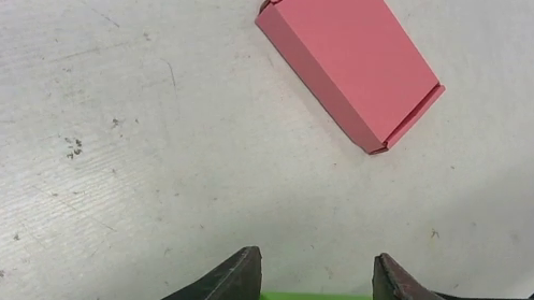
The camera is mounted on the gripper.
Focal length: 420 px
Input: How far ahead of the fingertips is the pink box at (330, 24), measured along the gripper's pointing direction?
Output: 20.1 cm
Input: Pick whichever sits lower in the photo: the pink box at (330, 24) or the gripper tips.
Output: the gripper tips
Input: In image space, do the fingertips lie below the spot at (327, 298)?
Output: no
